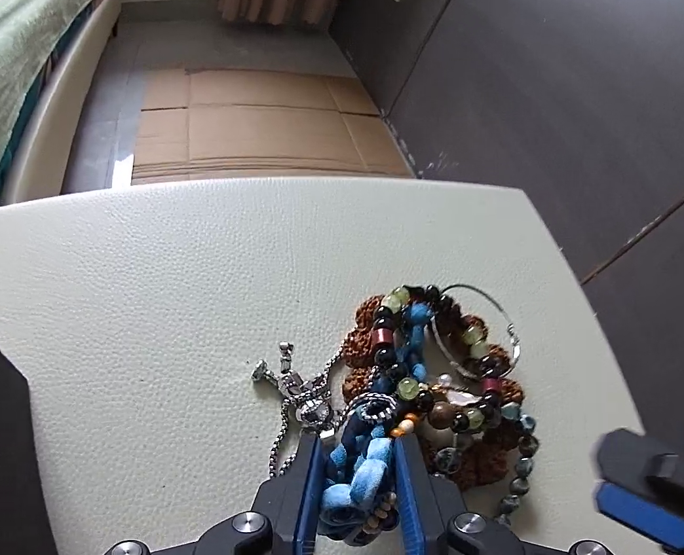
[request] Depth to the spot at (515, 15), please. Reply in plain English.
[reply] About 64.8cm from the camera.
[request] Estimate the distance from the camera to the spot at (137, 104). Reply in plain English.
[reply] Looks like 90.6cm.
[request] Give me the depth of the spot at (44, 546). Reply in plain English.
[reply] Depth: 8.4cm.
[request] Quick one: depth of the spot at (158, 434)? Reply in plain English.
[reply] 13.0cm.
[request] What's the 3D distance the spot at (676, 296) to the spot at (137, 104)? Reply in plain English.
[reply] I'd say 121.8cm.
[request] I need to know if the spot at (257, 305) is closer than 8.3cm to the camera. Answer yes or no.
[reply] no
